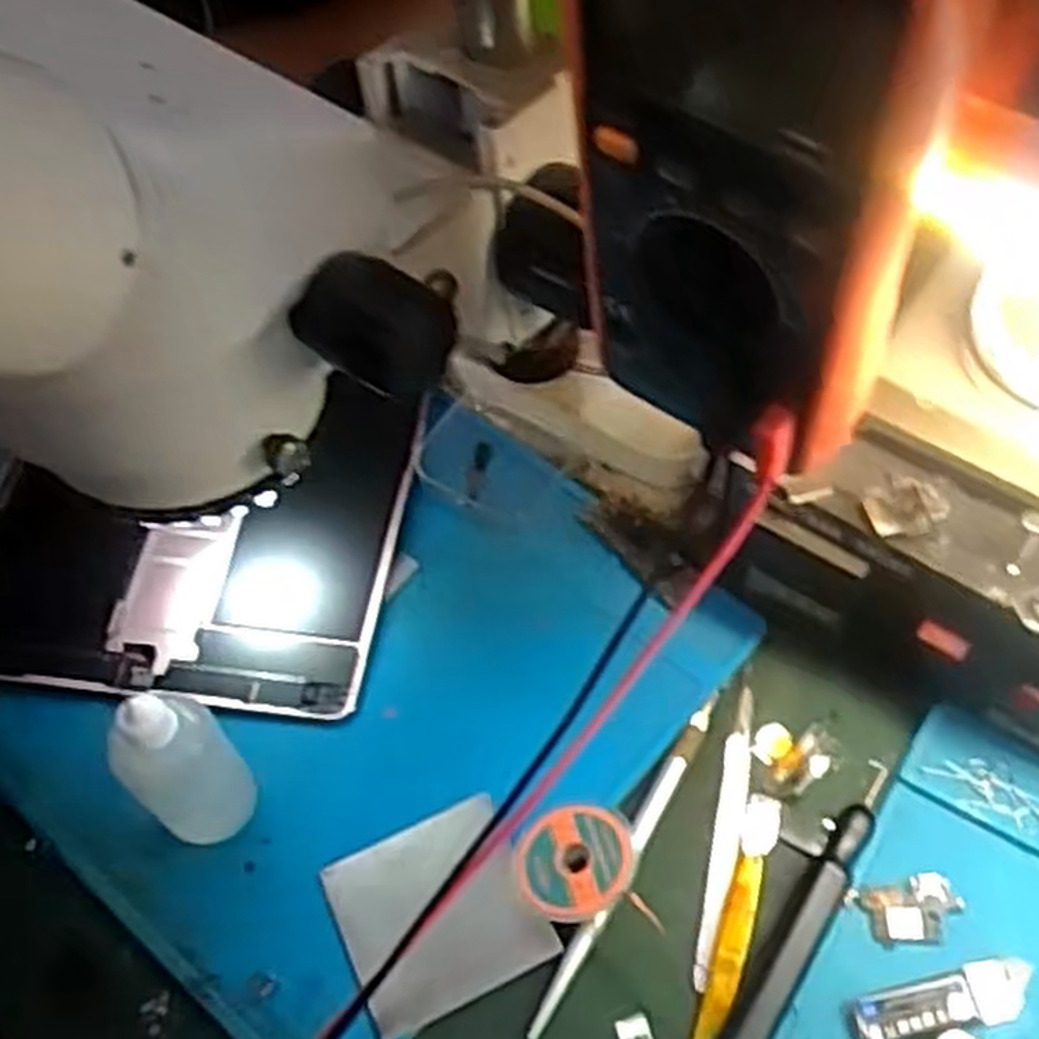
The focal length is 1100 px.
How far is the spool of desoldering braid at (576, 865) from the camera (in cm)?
40.3
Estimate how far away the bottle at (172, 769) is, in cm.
38.5
